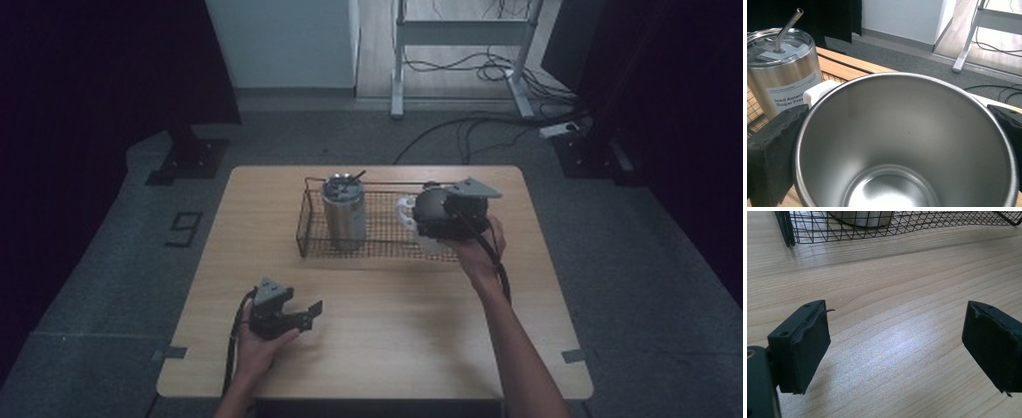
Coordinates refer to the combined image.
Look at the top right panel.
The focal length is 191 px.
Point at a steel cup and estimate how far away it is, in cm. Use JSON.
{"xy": [904, 138], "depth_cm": 11.2}
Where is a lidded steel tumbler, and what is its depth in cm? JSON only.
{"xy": [777, 70], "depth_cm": 19.5}
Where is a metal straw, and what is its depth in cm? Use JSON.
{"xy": [788, 23], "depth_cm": 18.7}
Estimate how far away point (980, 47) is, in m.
1.90
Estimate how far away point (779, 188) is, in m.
0.07
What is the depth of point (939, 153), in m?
0.10
